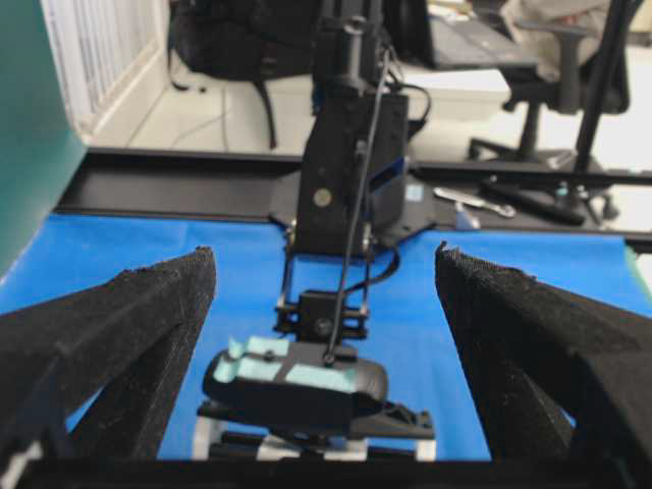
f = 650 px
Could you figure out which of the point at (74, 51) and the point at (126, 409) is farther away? The point at (74, 51).
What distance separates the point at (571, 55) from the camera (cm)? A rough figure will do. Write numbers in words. One hundred ninety centimetres.
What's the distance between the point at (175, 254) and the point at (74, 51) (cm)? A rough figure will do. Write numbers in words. One hundred seventy-one centimetres.
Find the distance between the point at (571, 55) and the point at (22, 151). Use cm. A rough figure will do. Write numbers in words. One hundred sixty-four centimetres.
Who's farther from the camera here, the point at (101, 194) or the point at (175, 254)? The point at (101, 194).
